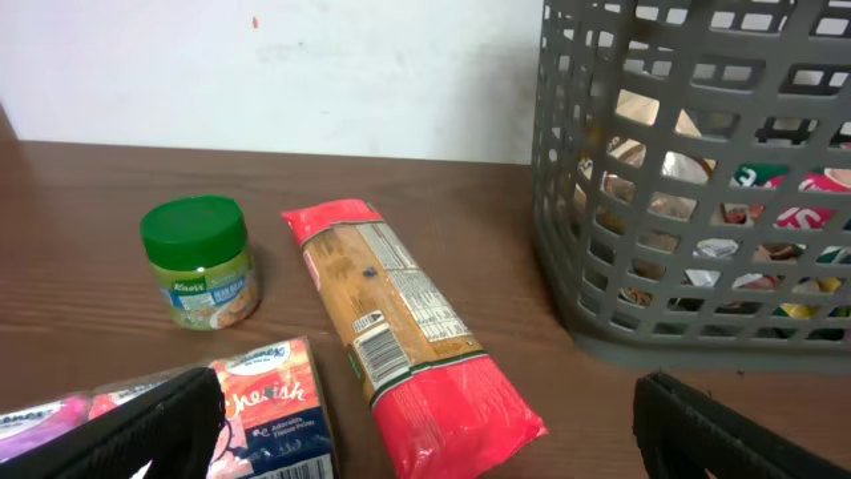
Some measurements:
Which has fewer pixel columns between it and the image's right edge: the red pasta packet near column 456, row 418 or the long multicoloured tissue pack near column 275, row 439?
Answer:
The red pasta packet.
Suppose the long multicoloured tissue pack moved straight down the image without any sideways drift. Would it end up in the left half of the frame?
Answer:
Yes.
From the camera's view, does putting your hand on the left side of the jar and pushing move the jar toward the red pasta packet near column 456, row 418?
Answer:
Yes.
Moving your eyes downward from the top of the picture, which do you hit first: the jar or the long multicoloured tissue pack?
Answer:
The jar.
